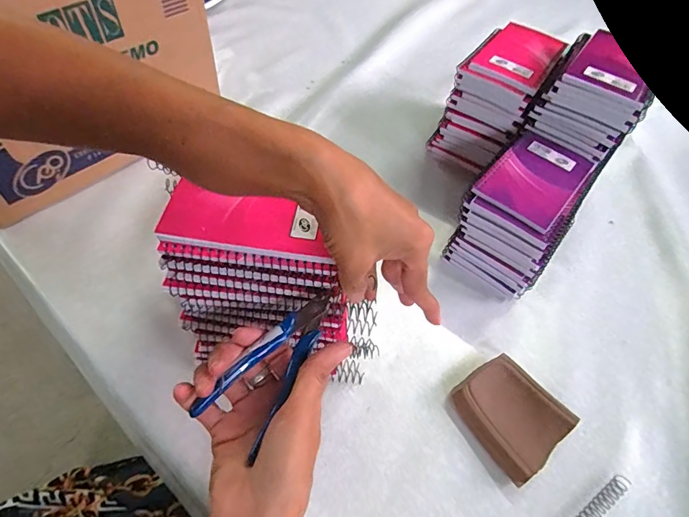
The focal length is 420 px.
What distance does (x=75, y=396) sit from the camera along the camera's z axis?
3.850ft

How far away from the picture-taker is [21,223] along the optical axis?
46.6 centimetres

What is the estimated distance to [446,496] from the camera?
34.7 centimetres

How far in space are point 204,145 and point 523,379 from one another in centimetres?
34.8

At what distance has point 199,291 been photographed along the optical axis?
1.050 ft

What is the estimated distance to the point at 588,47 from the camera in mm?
461

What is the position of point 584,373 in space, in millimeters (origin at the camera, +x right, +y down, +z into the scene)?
(246, 118, 426)

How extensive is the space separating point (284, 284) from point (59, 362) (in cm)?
126.5

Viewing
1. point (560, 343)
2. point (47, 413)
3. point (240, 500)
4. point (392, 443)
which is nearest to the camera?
point (240, 500)

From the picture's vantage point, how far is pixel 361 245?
24.2 cm

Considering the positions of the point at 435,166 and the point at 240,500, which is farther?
the point at 435,166

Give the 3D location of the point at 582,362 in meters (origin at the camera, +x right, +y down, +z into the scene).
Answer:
(0.248, 0.109, 0.433)

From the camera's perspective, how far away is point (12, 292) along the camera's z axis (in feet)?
4.42

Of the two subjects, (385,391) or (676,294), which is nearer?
(385,391)

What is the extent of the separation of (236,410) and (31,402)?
1.23 m

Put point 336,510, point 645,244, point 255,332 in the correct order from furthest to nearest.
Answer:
point 645,244, point 336,510, point 255,332

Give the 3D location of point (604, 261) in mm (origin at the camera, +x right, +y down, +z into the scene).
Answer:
(323, 4, 516)

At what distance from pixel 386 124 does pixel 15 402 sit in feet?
4.18

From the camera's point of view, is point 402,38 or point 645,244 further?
point 402,38

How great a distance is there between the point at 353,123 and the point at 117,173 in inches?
12.91

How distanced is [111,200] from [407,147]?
0.40m

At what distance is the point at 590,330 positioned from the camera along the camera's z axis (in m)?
0.46

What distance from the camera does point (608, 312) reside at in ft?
1.54
